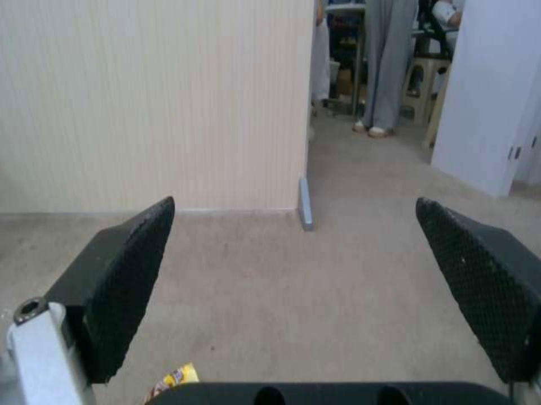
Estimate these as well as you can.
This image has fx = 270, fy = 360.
| depth at pixel (252, 176) | 109.4cm |
| pixel (297, 63) range from camera | 94.7cm |
| range to pixel (373, 182) | 145.3cm |
| pixel (297, 63) distance from pixel (335, 130) | 147.8cm |
| estimated depth of pixel (190, 185) | 108.1cm |
| distance camera to pixel (319, 291) | 76.5cm |
